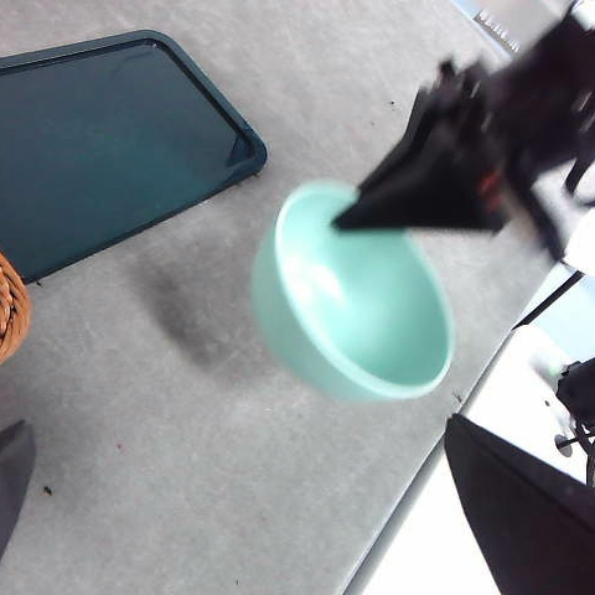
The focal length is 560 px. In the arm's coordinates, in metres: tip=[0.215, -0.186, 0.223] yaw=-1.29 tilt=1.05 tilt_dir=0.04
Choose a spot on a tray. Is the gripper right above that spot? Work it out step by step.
Tray: at (61, 136)
Where the gripper would land: (87, 591)
Error right in the picture: about -0.068 m
Error up in the picture: about 0.284 m
Picture right, in the arm's axes = (cos(yaw), sin(yaw)) = (cos(-1.29), sin(-1.29)) = (0.277, -0.961)
Picture up, in the arm's axes = (-sin(yaw), cos(yaw)) = (0.961, 0.277)
Move = error right * picture right + error up * picture up = -0.068 * (0.277, -0.961) + 0.284 * (0.961, 0.277) = (0.254, 0.144) m
Goal = tip + move = (0.215, -0.186) + (0.254, 0.144) = (0.469, -0.042) m
Distance to move = sqrt(0.254^2 + 0.144^2) = 0.292 m
Lined up (within 0.02 m)? 0.292 >= 0.02, so no
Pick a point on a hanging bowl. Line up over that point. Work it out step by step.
Hanging bowl: at (357, 291)
Where the gripper would land: (87, 591)
Error right in the picture: about 0.137 m
Error up in the picture: about 0.175 m
Picture right, in the arm's axes = (cos(yaw), sin(yaw)) = (cos(-1.29), sin(-1.29)) = (0.277, -0.961)
Picture up, in the arm's axes = (-sin(yaw), cos(yaw)) = (0.961, 0.277)
Move = error right * picture right + error up * picture up = 0.137 * (0.277, -0.961) + 0.175 * (0.961, 0.277) = (0.206, -0.083) m
Goal = tip + move = (0.215, -0.186) + (0.206, -0.083) = (0.421, -0.269) m
Distance to move = sqrt(0.206^2 + (-0.083)^2) = 0.222 m
Already lined up (within 0.02 m)? 0.222 >= 0.02, so no
